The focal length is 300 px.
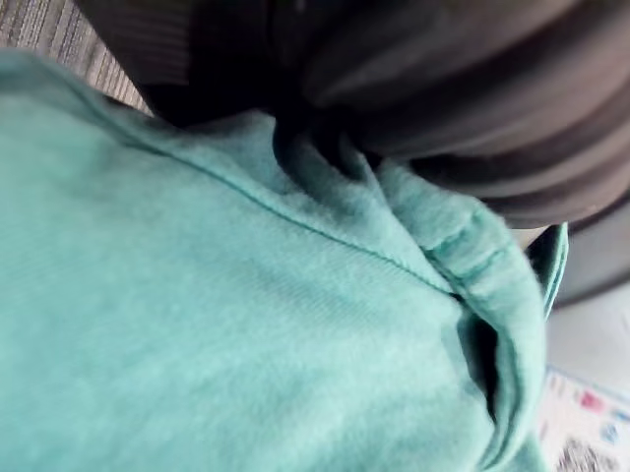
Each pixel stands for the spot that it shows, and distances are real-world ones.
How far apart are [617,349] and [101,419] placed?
0.244 m

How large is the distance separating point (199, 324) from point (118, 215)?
0.022 metres

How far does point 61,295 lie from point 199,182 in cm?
2.7

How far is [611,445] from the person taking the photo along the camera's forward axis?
0.537 ft

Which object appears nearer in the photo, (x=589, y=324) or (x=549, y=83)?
(x=549, y=83)

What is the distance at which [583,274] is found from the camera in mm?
187

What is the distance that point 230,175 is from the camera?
5.3cm

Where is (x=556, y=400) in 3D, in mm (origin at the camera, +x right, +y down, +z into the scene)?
(148, 98, 185)

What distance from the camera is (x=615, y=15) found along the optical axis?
4.7 cm

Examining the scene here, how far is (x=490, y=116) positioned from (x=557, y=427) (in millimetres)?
228

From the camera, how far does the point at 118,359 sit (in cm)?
4.8

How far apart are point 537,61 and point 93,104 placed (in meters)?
0.078

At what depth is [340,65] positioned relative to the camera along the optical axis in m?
0.044

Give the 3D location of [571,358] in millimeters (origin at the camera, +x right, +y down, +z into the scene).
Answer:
(157, 71, 184)

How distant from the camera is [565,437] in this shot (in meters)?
0.179

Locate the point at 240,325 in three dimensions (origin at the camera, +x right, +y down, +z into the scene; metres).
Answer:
(-0.015, 0.014, 0.053)

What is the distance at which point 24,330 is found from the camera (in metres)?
0.045

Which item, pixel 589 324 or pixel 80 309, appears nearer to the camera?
pixel 80 309

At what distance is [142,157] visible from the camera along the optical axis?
0.166 feet
